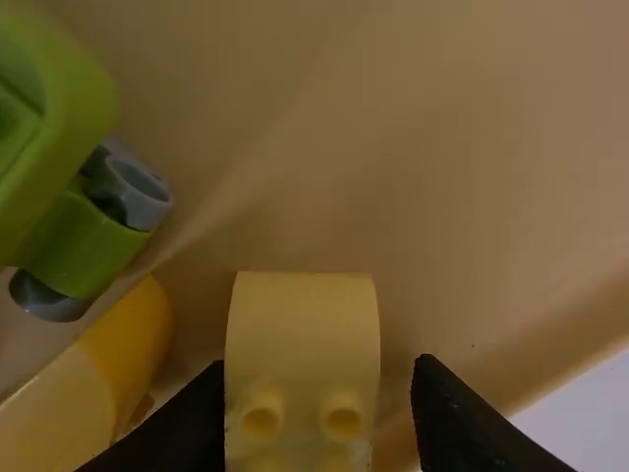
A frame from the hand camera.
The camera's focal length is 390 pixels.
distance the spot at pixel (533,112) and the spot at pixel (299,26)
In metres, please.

0.056 m

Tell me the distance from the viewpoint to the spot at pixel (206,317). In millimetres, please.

95 mm

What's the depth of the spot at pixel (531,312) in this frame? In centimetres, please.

10.0 cm

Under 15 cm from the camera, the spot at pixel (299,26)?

yes

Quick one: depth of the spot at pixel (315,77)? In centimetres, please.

8.3 cm

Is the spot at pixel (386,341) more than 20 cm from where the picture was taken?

no

